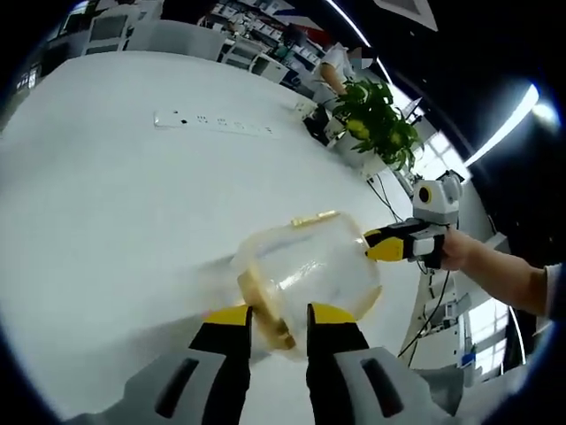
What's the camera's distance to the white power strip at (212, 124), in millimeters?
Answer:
300 mm
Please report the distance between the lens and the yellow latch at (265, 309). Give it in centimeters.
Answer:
11.0 cm
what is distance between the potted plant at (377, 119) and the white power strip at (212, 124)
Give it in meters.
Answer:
0.498 m
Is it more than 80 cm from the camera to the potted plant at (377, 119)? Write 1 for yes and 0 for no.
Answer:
0
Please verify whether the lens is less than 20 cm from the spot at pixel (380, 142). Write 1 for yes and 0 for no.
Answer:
0
